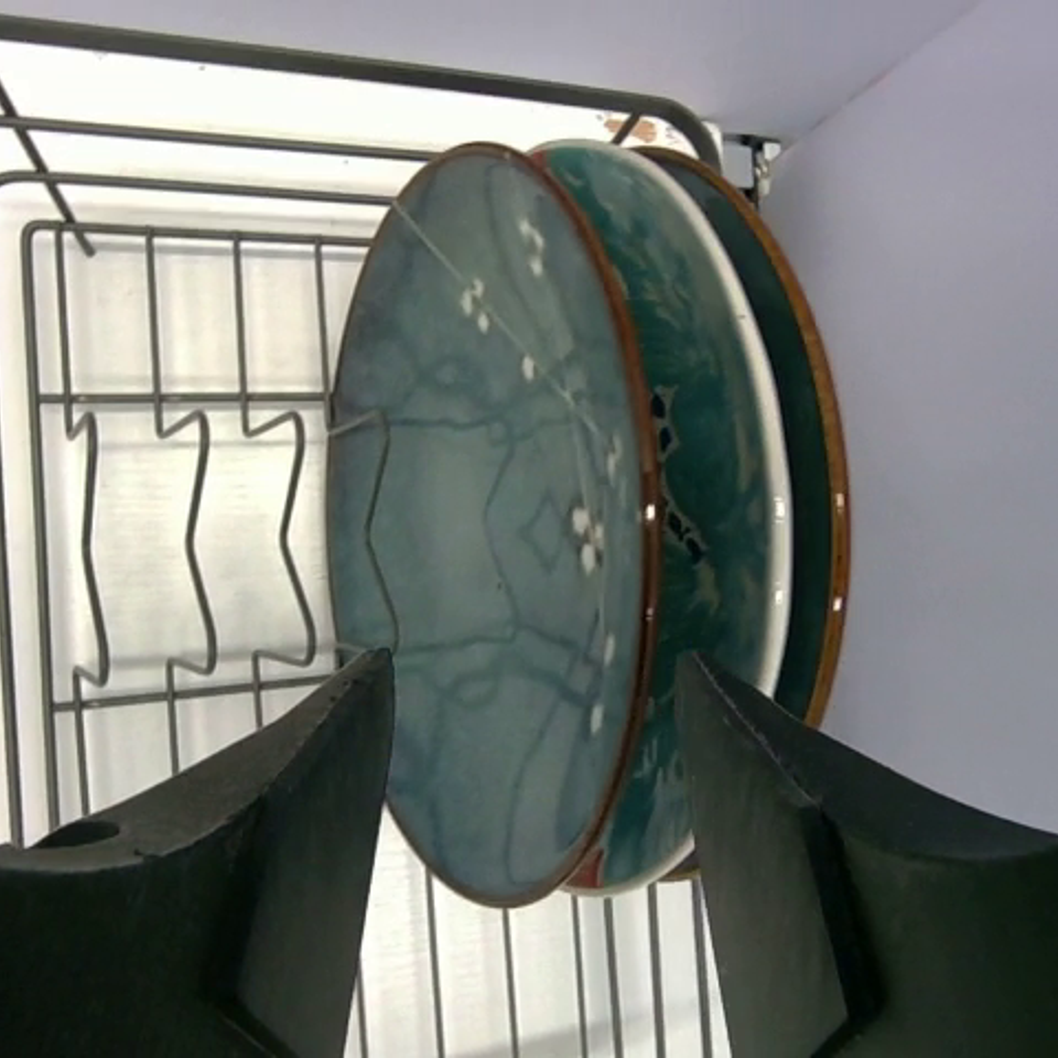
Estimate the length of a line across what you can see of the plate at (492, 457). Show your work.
Actual size ≈ 19.7 cm
Opposite edges: (492, 146), (492, 904)
Size in the image = 904 - 146 = 758 px
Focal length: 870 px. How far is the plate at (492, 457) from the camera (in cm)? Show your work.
Distance from the camera = focal length × actual size / size in the image = 870 × 19.7 / 758 = 22.6 cm
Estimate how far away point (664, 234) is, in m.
0.197
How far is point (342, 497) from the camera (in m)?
0.332
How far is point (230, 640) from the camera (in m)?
0.341
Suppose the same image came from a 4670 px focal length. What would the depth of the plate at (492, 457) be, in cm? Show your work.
Distance from the camera = focal length × actual size / size in the image = 4670 × 19.7 / 758 = 121.4 cm
